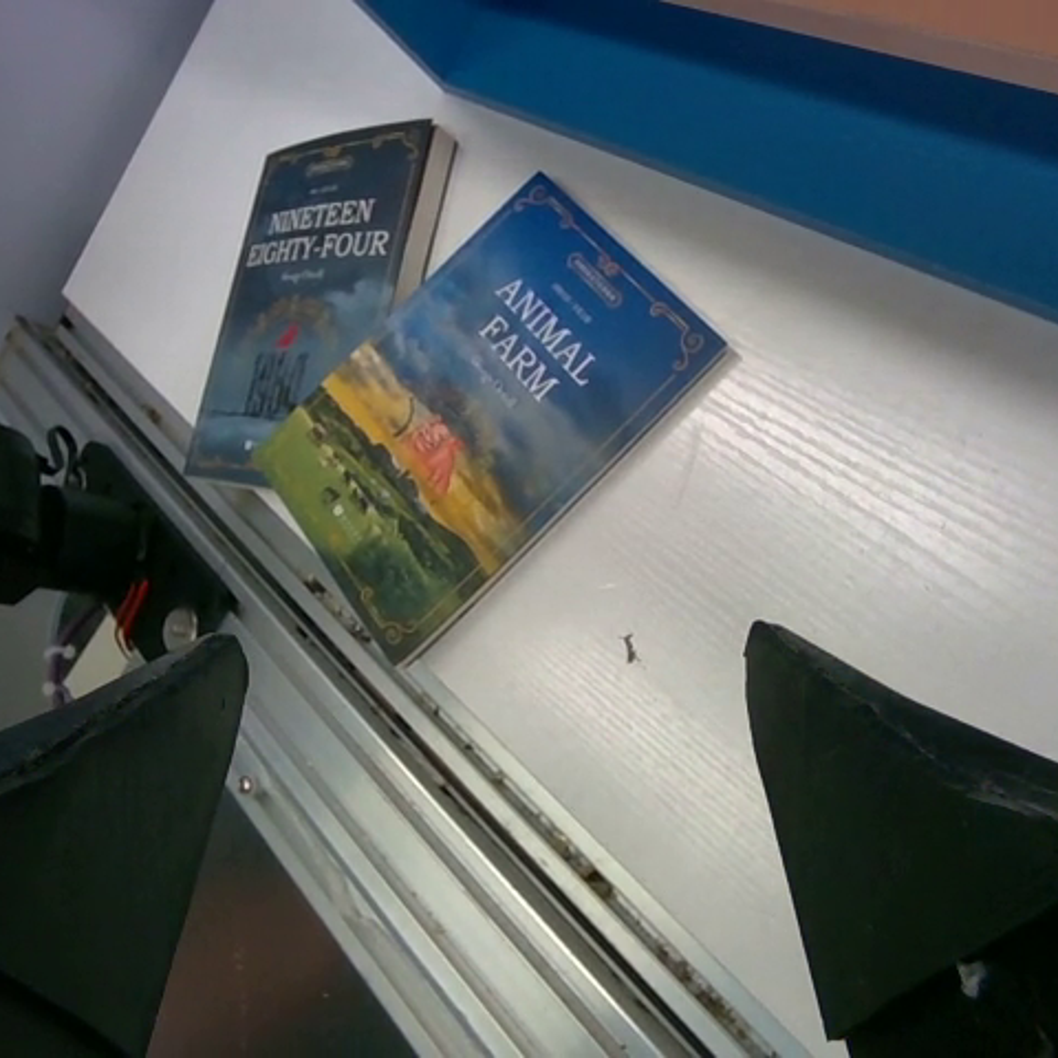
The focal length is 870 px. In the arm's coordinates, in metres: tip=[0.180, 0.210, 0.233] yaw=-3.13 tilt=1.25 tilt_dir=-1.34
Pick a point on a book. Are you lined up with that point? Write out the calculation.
Book: pixel (534, 358)
Going straight down, the gripper lands at: (818, 733)
Offset right in the picture ≈ -0.103 m
Offset up in the picture ≈ 0.172 m
Picture right, in the arm's axes = (cos(yaw), sin(yaw)) = (cos(-3.13), sin(-3.13)) = (-1.000, -0.012)
Picture up, in the arm's axes = (-sin(yaw), cos(yaw)) = (0.012, -1.000)
Move = offset right × picture right + offset up × picture up = -0.103 × (-1.000, -0.012) + 0.172 × (0.012, -1.000) = (0.105, -0.171) m
Goal = tip + move = (0.180, 0.210) + (0.105, -0.171) = (0.285, 0.039) m
Length of the move = √(0.105² + (-0.171)²) = 0.201 m
Lined up (within 0.02 m)? 0.201 ≥ 0.02, so no
